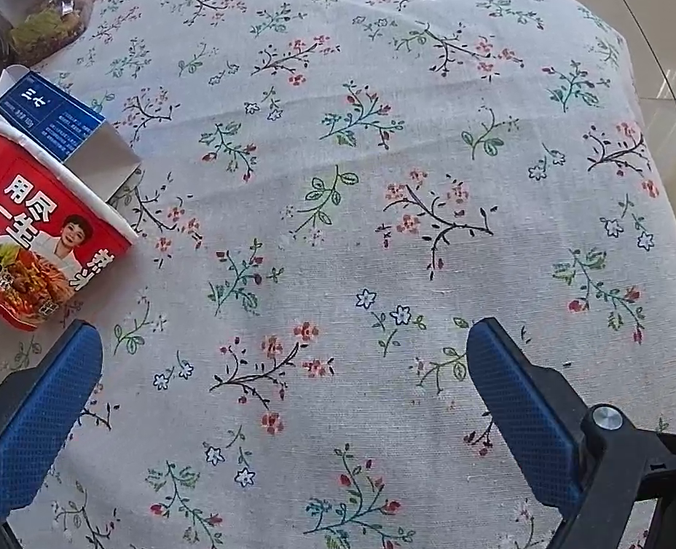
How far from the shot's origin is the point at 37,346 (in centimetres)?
23.1

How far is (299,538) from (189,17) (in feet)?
1.231

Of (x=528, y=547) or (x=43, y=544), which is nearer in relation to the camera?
(x=528, y=547)

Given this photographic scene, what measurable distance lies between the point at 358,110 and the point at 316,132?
2.8cm

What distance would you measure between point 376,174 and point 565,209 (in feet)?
0.317

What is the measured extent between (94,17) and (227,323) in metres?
0.379

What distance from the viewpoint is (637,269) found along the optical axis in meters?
0.174

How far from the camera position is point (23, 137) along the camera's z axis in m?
0.189

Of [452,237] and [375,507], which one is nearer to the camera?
[375,507]

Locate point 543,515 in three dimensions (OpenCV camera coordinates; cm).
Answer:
(8.6, 10.3, 15.3)

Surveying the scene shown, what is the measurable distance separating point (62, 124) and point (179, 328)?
0.448ft

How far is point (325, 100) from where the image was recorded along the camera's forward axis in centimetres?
25.1

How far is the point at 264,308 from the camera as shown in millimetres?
215

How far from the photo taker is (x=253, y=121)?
257 mm

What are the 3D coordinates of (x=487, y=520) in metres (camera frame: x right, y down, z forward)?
(0.063, 0.104, 0.159)

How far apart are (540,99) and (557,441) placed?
202 millimetres

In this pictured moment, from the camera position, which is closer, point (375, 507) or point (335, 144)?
point (375, 507)

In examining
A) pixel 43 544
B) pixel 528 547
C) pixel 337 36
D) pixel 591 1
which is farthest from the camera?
pixel 591 1

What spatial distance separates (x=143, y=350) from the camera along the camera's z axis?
21.9 cm

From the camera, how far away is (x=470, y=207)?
0.674 feet

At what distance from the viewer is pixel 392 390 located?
0.614 feet

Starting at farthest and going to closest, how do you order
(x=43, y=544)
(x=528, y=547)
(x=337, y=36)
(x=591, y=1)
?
(x=591, y=1), (x=337, y=36), (x=43, y=544), (x=528, y=547)

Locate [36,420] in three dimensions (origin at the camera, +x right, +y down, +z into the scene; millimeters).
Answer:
(-58, 32, 72)
